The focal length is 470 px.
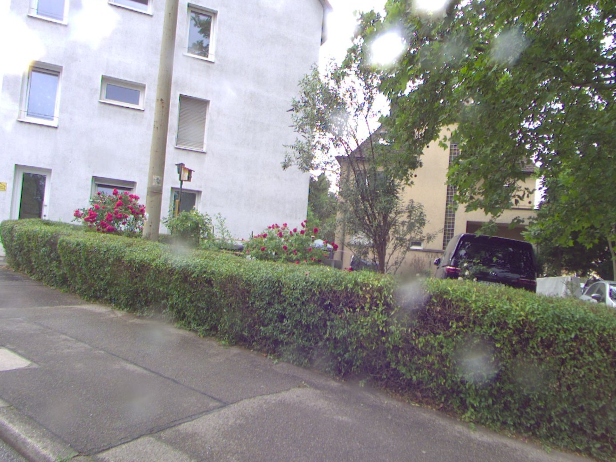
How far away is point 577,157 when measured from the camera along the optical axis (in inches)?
241

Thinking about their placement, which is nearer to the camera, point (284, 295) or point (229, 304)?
point (284, 295)

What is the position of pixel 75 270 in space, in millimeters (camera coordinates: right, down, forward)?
(-4001, 658, 8134)

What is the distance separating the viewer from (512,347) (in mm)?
3607

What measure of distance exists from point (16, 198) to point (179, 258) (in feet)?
29.3

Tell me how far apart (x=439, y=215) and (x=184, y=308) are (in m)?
22.0

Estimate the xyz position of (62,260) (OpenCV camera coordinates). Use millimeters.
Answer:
(-4234, 503, 8157)

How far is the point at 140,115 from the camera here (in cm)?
1378

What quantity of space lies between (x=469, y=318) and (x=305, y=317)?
1.81 m

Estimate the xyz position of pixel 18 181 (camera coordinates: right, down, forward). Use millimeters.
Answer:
(-7798, -1272, 12857)

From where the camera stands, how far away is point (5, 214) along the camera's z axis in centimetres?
1250

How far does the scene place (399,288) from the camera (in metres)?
4.26

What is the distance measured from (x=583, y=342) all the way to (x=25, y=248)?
9.88m

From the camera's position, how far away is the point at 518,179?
25.9ft

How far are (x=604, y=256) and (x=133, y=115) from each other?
73.1 feet

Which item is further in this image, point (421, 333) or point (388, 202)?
point (388, 202)

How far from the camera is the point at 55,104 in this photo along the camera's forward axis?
43.4 ft

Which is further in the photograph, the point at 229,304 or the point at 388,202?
the point at 388,202

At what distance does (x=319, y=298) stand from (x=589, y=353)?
243cm

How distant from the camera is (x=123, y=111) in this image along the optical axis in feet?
44.7

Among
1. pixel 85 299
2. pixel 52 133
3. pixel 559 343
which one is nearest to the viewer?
pixel 559 343

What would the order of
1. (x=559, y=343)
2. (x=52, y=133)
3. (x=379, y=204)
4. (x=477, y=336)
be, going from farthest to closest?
(x=52, y=133) > (x=379, y=204) > (x=477, y=336) > (x=559, y=343)

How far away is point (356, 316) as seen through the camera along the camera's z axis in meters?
4.86
